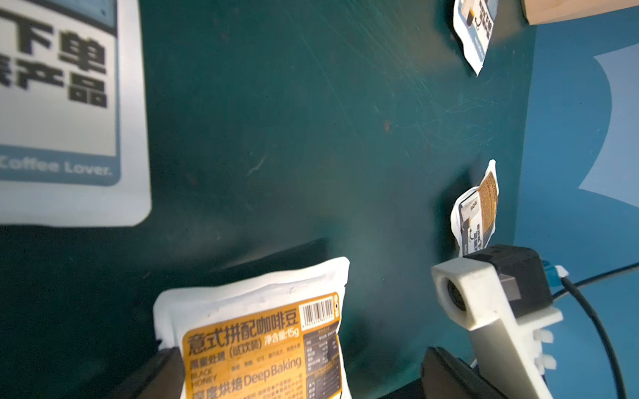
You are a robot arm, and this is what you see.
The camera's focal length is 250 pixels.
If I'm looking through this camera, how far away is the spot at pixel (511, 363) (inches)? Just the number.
5.3
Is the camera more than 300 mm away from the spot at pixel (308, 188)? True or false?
false
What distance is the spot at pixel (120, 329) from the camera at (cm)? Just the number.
8.3
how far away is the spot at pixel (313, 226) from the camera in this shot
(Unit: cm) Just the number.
14.2
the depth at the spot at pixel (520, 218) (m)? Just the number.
0.513
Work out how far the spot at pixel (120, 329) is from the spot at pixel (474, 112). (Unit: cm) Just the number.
35.1
